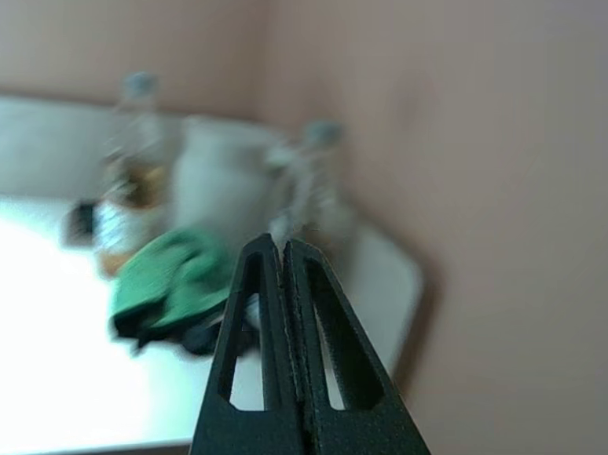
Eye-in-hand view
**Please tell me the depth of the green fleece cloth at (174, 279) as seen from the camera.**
It's roughly 51.4 cm from the lens.

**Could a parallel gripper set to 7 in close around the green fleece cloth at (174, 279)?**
yes

